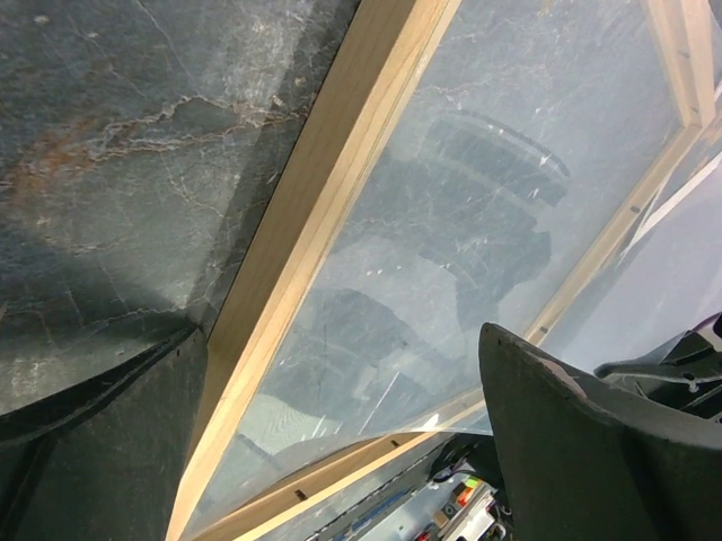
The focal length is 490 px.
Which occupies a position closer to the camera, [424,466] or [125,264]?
[125,264]

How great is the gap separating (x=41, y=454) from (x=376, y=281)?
0.15 meters

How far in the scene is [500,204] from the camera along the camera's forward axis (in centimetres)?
25.5

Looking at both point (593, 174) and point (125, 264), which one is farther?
point (593, 174)

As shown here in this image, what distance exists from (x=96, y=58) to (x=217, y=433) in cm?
12.2

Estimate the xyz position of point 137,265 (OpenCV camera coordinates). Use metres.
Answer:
(-0.055, -0.001, 0.117)

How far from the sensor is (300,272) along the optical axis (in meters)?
0.14

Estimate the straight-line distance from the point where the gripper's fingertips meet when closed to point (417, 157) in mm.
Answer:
70

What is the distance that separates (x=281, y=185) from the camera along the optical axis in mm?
133

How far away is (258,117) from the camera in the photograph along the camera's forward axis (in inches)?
4.57

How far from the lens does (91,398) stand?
0.285ft

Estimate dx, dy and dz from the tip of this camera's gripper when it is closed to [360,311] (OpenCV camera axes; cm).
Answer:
(0.6, -0.1, 6.7)

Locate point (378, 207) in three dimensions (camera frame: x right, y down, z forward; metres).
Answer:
(0.006, -0.022, 0.176)

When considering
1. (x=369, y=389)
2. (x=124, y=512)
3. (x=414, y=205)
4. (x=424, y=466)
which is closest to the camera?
(x=124, y=512)

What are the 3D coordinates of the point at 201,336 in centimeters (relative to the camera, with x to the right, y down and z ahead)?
(-4.6, 1.9, 13.8)

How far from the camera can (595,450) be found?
0.08m

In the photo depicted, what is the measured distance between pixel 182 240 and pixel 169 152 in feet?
0.08

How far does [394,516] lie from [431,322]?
458mm

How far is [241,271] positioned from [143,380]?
4.9 cm

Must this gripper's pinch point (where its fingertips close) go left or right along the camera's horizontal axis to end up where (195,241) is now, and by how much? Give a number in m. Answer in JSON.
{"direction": "left", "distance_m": 0.037}

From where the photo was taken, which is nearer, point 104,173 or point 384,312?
point 104,173

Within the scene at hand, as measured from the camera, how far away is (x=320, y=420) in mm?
263

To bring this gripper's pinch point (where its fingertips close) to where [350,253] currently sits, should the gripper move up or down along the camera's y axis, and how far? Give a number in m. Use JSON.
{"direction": "up", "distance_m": 0.026}

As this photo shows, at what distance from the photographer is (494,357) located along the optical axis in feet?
0.43

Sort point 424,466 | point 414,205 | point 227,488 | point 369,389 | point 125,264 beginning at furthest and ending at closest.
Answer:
point 424,466 > point 369,389 > point 227,488 > point 414,205 > point 125,264

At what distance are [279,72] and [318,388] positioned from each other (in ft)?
0.53

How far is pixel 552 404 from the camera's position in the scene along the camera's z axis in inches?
3.73
